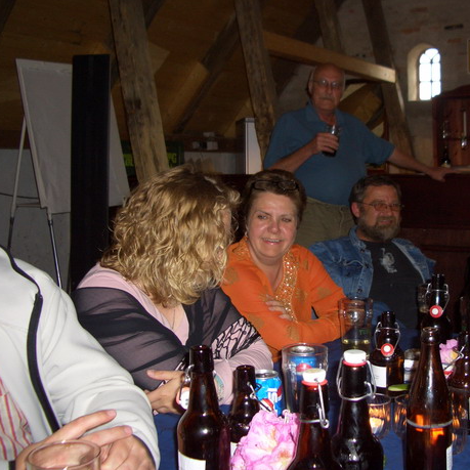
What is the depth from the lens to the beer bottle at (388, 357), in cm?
140.1
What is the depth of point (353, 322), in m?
1.60
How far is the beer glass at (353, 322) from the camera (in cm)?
164.0
